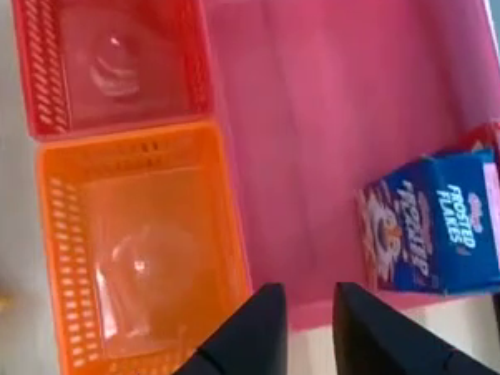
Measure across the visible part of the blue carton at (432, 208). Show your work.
True size ~ 6.7 cm
Endpoints: (426, 158), (443, 292)
Size in pixels = sqrt((443 - 426)**2 + (292 - 158)**2) = 135 px
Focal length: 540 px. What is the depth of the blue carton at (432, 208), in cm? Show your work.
Distance = focal length * true size / size in pixels = 540 * 6.7 / 135 = 26.8 cm
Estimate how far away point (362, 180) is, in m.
0.398
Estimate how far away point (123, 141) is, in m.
0.331
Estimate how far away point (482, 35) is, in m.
0.368
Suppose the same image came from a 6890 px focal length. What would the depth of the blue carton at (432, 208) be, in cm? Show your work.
Distance = focal length * true size / size in pixels = 6890 * 6.7 / 135 = 341.9 cm
